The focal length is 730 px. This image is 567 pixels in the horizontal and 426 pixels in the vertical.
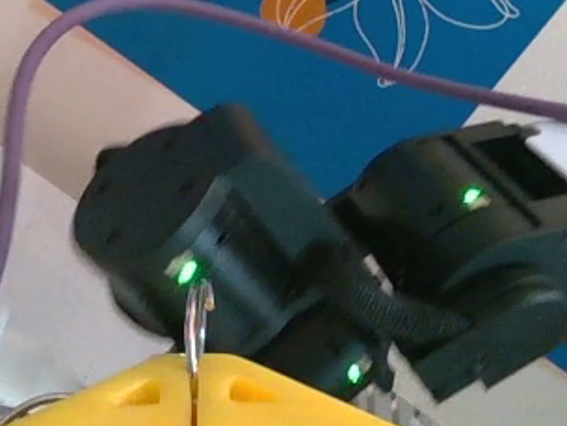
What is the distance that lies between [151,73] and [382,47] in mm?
223

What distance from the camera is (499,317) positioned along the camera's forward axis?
0.241 m

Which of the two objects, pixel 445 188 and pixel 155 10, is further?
pixel 155 10

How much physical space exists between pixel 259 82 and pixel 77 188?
225 millimetres

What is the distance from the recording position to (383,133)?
71.1cm

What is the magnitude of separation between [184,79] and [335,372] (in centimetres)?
51.3

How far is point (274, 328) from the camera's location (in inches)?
9.37

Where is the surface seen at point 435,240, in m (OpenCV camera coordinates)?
(0.050, 0.009, 0.256)

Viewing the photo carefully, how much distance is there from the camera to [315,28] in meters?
0.682

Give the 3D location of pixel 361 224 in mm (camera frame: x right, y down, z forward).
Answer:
(29, 4, 285)

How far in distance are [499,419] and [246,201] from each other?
25.84 inches

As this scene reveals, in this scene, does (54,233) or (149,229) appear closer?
(149,229)

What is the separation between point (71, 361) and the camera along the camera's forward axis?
51.7 cm

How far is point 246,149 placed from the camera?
0.215 metres

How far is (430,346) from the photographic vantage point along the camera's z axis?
9.67 inches

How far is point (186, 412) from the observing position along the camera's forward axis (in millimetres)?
78

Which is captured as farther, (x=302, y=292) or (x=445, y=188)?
(x=445, y=188)
